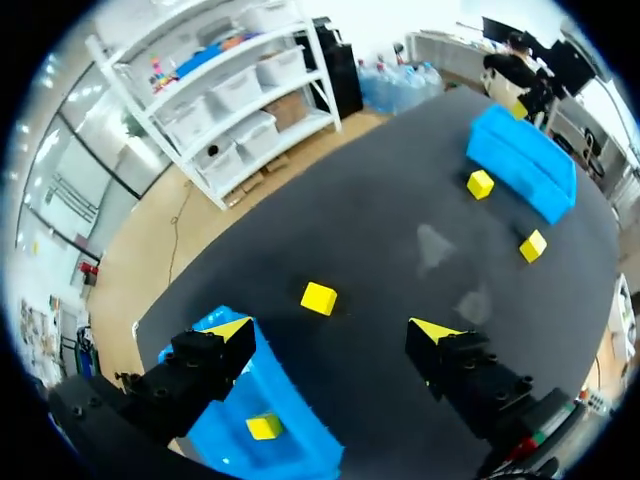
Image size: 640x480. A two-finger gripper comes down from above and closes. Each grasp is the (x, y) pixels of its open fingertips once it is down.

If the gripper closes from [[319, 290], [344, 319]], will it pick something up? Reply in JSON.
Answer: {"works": false, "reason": "finger_hits_object"}

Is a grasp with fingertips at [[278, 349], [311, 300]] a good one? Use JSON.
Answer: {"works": false, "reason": "finger_hits_object"}

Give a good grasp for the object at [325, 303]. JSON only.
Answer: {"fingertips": [[303, 294], [341, 308]]}

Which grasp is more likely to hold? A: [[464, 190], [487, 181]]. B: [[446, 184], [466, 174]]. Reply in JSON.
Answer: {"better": "A", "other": "misses"}

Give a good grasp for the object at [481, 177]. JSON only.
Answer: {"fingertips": [[466, 175], [488, 204]]}

